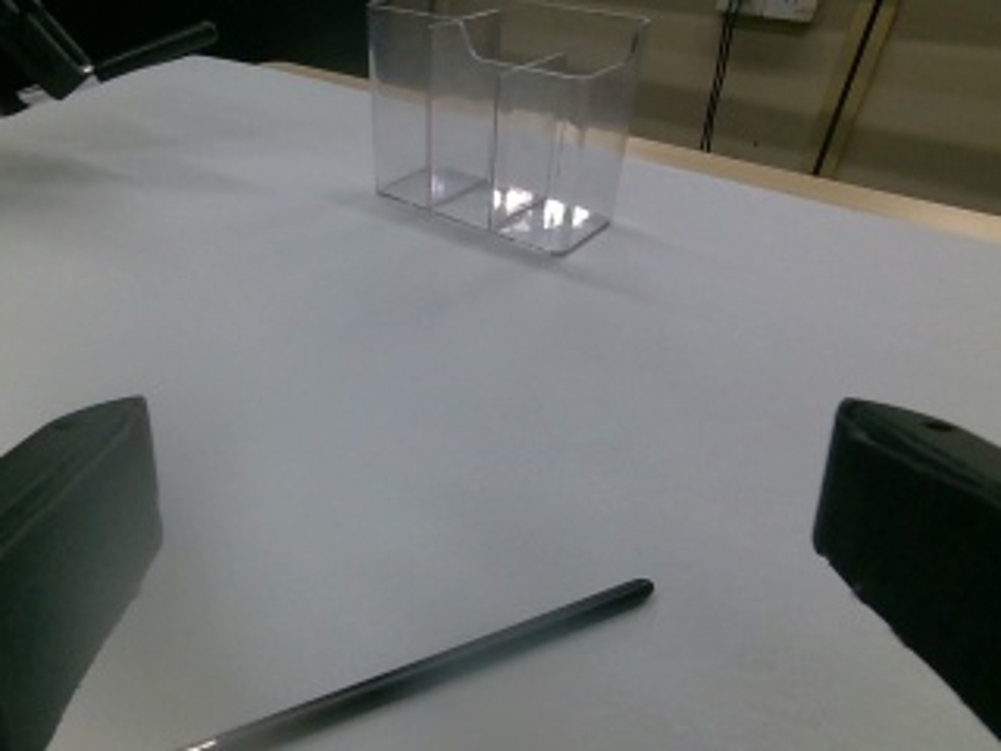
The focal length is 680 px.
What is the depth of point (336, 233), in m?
0.356
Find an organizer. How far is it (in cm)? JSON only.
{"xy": [502, 76], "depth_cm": 30.2}
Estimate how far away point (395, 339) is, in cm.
28.1
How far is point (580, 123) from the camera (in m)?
0.295
